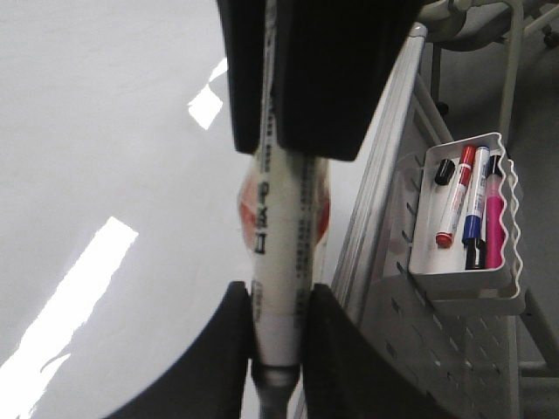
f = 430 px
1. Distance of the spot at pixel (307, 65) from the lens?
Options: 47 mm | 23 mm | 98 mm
98 mm
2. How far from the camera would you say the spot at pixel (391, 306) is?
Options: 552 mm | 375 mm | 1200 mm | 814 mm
375 mm
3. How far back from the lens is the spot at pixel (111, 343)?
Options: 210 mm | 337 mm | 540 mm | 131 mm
210 mm
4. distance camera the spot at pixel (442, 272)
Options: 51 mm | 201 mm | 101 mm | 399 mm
399 mm
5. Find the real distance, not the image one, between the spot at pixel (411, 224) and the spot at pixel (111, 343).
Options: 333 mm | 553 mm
333 mm
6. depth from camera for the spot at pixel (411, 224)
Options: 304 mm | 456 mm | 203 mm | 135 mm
456 mm
